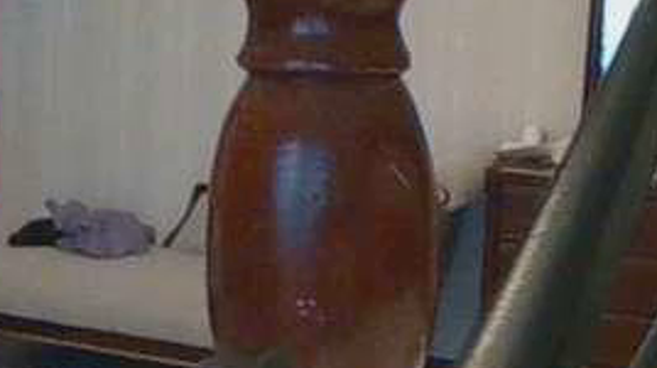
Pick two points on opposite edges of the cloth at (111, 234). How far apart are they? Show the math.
Actual span ≈ 33.6 cm
Endpoints: (58, 223), (151, 243)
Span in the image = √((151 − 58)² + (243 − 223)²) = 95 px
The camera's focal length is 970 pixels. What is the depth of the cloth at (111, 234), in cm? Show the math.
Distance from the camera = focal length × actual span ÷ span in the image = 970 × 33.6 ÷ 95 = 343.1 cm
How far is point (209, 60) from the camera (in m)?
3.657
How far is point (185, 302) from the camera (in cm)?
300.7
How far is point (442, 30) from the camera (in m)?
3.442
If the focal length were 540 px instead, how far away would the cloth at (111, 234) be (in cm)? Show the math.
Distance from the camera = focal length × actual span ÷ span in the image = 540 × 33.6 ÷ 95 = 191.0 cm
